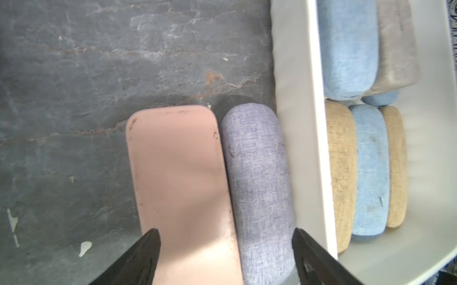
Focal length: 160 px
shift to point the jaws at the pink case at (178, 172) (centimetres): 3.7 left, then 1.6 up
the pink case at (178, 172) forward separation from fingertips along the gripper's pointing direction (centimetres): 3.6
